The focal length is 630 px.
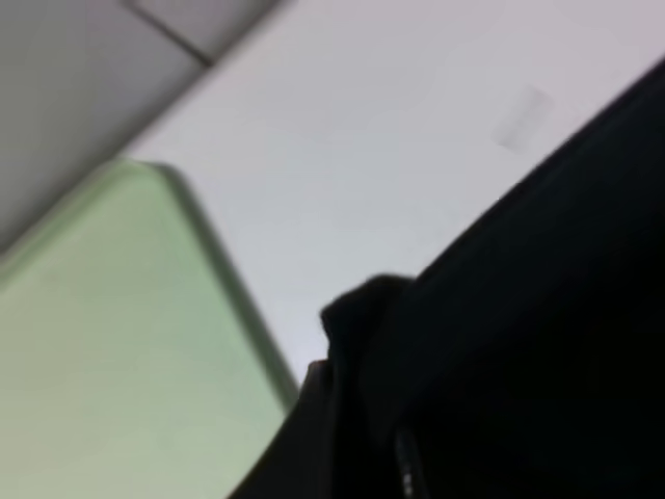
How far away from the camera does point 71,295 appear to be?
0.382m

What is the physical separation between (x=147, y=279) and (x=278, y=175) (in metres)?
0.098

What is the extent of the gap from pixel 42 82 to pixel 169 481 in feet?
0.698

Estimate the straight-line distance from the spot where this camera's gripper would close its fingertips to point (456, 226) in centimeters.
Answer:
18.3

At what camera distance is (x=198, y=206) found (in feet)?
1.181

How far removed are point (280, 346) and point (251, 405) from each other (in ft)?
0.106

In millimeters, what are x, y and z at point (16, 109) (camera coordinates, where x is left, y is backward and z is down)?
(164, -324, -73)

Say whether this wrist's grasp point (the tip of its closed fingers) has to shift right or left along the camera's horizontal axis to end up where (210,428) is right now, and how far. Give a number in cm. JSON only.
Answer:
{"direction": "left", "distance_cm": 6.9}

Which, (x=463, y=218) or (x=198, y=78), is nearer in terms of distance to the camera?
(x=463, y=218)

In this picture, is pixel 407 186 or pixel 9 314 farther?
pixel 9 314

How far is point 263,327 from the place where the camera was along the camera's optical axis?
32.5cm

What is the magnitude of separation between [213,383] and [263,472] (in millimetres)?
252

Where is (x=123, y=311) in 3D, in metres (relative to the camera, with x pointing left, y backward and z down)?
(0.123, -0.363, 0.033)

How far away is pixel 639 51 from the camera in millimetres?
278

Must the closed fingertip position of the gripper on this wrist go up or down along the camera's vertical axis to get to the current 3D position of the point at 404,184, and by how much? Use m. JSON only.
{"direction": "up", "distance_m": 0.064}

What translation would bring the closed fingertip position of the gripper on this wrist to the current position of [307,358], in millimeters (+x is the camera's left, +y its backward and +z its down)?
(19, -188, 22)

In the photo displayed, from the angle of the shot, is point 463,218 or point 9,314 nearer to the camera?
point 463,218

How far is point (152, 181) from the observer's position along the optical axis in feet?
1.234

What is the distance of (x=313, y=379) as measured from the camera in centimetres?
11.1

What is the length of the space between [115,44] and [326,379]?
0.274 meters

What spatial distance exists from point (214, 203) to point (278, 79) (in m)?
0.078

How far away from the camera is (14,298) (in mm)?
402

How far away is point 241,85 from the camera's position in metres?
0.365

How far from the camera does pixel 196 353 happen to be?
0.336m

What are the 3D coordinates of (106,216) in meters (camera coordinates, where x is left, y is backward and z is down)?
(0.140, -0.384, -0.022)
